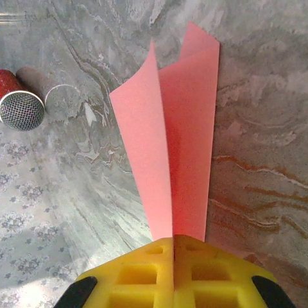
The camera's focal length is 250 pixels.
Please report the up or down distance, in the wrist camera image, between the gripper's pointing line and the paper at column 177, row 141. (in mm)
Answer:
33 millimeters up
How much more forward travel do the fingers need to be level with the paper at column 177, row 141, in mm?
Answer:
About 25 millimeters
